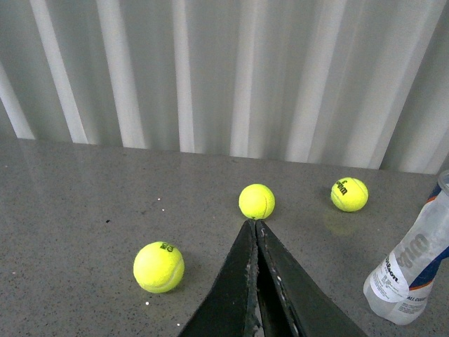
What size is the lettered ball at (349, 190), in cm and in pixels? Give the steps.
Actual size ≈ 6.5 cm
Edge pixels: (349, 177), (349, 211)
Apparent size = 211 − 177 = 34 px
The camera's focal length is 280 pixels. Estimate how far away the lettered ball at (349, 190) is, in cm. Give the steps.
Distance from the camera = focal length × actual size / apparent size = 280 × 6.5 / 34 = 53.5 cm
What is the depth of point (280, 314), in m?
0.066
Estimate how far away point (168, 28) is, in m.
0.586
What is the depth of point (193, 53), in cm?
59.5
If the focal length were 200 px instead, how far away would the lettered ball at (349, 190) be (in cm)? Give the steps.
Distance from the camera = focal length × actual size / apparent size = 200 × 6.5 / 34 = 38.2 cm
